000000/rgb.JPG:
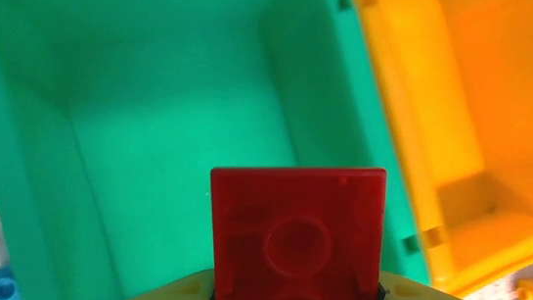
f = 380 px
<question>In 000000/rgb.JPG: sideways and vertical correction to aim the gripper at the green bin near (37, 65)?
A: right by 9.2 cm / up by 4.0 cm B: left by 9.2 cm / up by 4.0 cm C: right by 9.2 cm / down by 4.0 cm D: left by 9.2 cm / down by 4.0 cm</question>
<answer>B: left by 9.2 cm / up by 4.0 cm</answer>
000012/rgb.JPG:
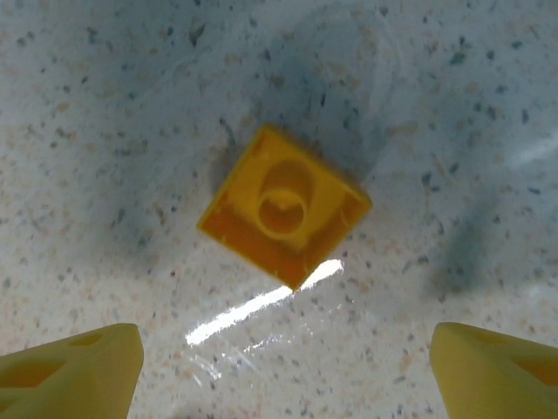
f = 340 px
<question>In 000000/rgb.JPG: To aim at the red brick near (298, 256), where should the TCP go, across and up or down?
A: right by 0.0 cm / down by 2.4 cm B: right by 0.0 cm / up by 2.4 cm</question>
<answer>B: right by 0.0 cm / up by 2.4 cm</answer>
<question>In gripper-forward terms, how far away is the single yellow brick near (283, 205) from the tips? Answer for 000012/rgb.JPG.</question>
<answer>1.3 cm</answer>
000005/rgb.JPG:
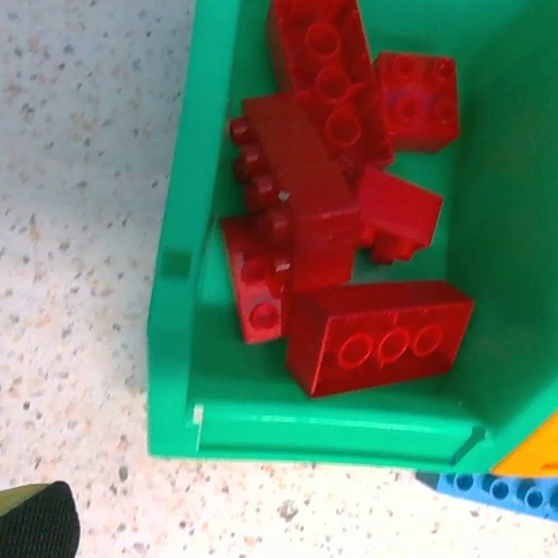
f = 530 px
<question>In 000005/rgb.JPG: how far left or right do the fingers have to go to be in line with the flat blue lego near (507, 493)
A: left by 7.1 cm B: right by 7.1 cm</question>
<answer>B: right by 7.1 cm</answer>
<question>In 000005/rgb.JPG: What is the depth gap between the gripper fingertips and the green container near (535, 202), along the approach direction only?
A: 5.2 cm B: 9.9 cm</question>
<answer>B: 9.9 cm</answer>
